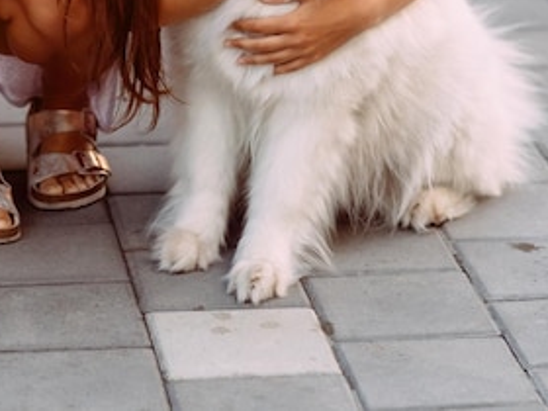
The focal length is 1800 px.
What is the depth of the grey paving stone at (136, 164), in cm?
370.9
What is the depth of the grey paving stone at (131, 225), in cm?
347.1
